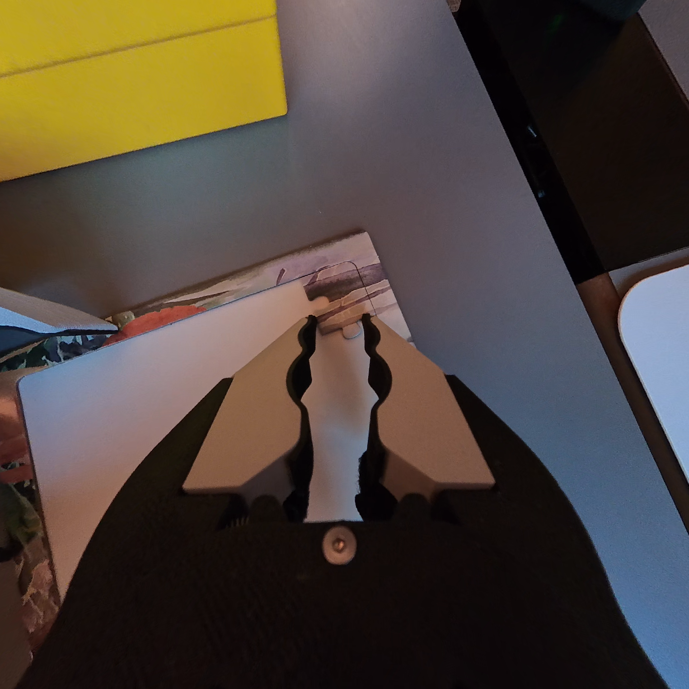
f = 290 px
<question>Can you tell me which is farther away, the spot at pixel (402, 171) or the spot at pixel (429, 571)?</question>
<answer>the spot at pixel (402, 171)</answer>
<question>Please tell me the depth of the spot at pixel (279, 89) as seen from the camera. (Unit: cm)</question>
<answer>15.8 cm</answer>
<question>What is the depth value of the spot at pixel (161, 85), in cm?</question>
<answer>14.0 cm</answer>
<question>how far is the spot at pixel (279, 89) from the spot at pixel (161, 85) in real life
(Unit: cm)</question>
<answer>5.8 cm</answer>
